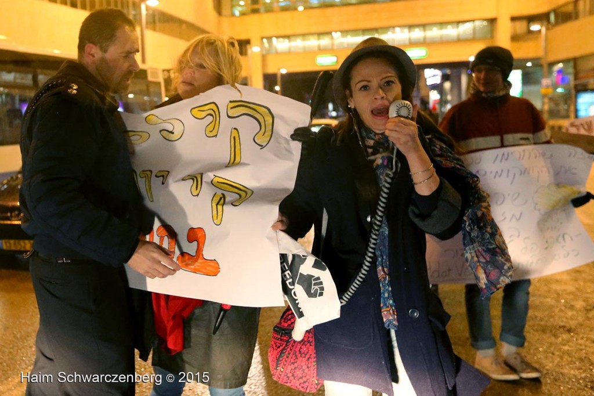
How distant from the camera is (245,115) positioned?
2.09m

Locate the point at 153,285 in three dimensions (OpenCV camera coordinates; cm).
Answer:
(-60, 36, 220)

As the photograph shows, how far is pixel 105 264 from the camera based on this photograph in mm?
1997

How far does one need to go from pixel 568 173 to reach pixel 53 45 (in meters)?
12.8

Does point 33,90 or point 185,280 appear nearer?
point 185,280

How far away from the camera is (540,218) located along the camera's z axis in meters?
3.42

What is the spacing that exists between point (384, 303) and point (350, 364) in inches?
11.7

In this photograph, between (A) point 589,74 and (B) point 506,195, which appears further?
(A) point 589,74

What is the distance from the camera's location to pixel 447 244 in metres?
3.45

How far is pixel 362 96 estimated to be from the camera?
7.00 ft

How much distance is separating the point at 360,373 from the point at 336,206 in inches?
26.0

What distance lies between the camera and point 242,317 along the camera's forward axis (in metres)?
2.38

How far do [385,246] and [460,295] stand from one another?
3952mm

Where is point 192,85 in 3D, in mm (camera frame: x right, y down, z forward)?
(-510, -550, 2594)

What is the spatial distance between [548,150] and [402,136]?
199cm

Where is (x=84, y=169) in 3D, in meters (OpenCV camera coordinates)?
(-0.76, -0.10, 1.88)

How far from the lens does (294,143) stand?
2.08 metres

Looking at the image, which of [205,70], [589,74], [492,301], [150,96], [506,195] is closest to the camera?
[205,70]

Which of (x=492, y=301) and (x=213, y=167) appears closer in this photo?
(x=213, y=167)

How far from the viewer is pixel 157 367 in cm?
259

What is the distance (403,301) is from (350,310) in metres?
0.22

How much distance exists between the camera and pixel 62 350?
2.00 metres

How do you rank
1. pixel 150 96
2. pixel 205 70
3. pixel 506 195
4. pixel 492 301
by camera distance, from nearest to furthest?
pixel 205 70
pixel 506 195
pixel 492 301
pixel 150 96
